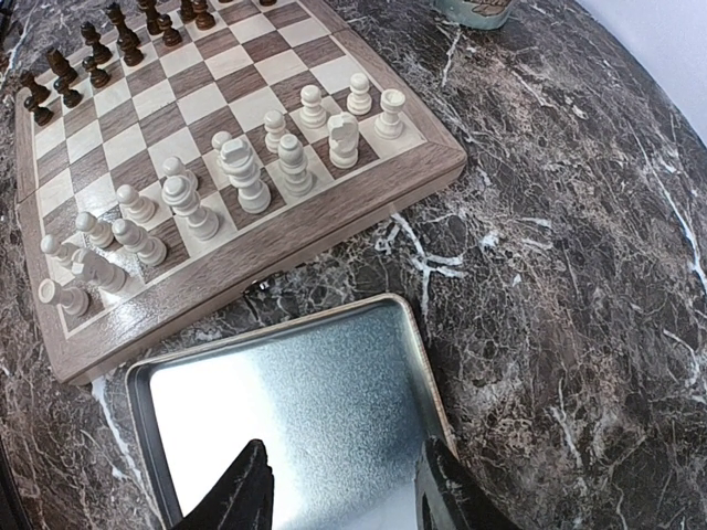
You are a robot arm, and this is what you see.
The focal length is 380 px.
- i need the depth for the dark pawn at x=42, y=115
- 0.223 metres.
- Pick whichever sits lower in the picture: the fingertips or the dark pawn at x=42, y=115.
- The fingertips.
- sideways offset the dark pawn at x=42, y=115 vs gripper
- Left: 0.245 metres.
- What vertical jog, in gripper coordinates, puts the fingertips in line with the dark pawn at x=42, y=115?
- Up: 0.101 metres.
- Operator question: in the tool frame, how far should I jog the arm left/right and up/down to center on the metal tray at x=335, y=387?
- Left: 0.005 metres, then down: 0.058 metres.
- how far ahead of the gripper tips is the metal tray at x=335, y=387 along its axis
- 0.090 metres.
